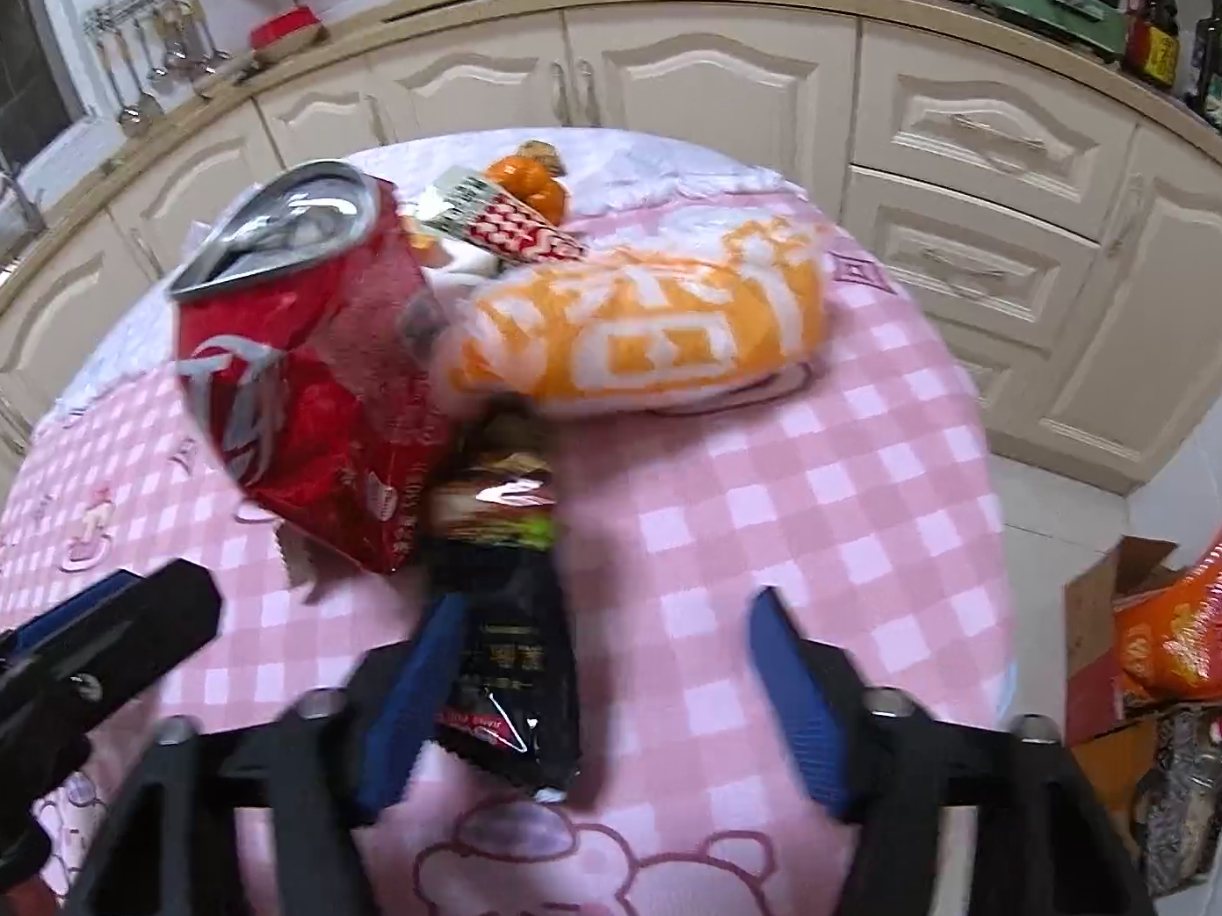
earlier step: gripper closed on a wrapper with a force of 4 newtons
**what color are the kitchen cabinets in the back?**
cream / beige

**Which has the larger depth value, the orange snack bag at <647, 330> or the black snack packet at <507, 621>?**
The orange snack bag

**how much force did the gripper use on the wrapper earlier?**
4 newtons

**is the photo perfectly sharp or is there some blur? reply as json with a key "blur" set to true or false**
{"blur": true}

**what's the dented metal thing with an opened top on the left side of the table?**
a crushed soda can

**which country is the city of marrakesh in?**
morocco

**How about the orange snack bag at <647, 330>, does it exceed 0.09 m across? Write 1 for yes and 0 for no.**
0

